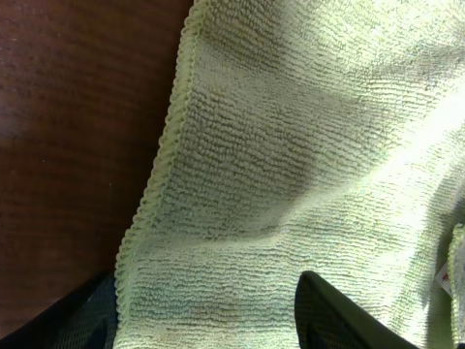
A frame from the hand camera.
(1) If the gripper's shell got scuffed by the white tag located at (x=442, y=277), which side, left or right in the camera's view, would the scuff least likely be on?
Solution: left
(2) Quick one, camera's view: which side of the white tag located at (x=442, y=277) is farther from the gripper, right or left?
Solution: right
